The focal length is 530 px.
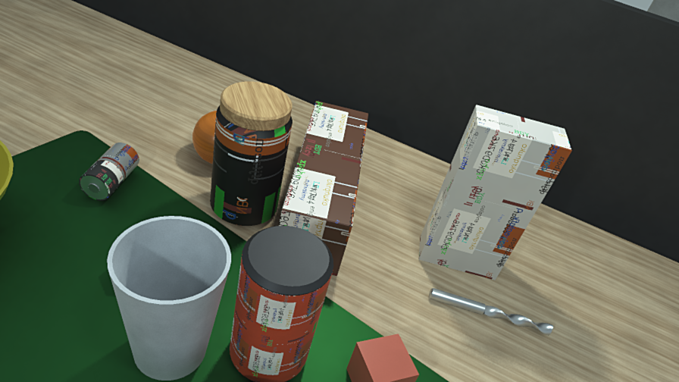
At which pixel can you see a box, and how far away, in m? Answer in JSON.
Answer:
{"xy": [492, 191], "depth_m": 0.508}

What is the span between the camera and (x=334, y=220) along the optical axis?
0.492 meters

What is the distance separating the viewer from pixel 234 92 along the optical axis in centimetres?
50.1

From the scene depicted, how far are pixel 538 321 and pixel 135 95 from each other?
0.564 meters

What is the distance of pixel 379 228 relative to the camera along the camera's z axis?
23.79 inches

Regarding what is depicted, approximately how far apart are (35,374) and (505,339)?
16.06 inches

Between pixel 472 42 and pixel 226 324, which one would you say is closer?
pixel 226 324

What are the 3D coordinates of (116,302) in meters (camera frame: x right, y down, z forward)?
(-0.193, 0.096, 0.461)

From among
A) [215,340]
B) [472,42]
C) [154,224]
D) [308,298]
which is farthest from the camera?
[472,42]

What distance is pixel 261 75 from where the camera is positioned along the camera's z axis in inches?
33.94

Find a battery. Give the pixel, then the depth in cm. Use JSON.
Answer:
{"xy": [109, 171], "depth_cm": 53.9}

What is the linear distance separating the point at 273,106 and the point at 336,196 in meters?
0.105

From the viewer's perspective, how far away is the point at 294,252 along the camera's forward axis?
1.248ft

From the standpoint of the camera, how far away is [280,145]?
1.658ft

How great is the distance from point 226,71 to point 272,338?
0.521m

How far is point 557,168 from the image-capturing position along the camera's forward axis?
48.2 cm

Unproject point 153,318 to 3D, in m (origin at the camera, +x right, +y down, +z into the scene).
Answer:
(-0.122, 0.084, 0.350)

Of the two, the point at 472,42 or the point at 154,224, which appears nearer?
the point at 154,224

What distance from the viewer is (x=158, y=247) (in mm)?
406
